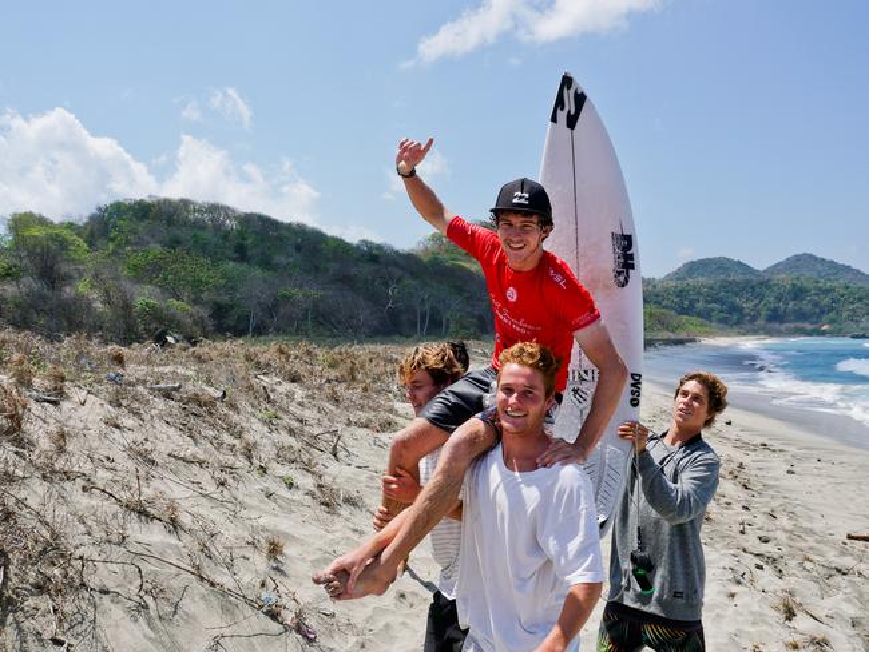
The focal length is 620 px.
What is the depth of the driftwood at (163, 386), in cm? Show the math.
Endpoints: (148, 388), (182, 387)
Physical size ≈ 33.0 cm
Size in the image = sqrt((182 - 148)^2 + (388 - 387)^2) = 34 px
Depth = focal length * physical size / size in the image = 620 * 33.0 / 34 = 601.8 cm
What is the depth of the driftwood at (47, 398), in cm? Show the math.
Endpoints: (29, 395), (60, 401)
Physical size ≈ 25.7 cm
Size in the image = sqrt((60 - 29)^2 + (401 - 395)^2) = 32 px
Depth = focal length * physical size / size in the image = 620 * 25.7 / 32 = 497.9 cm
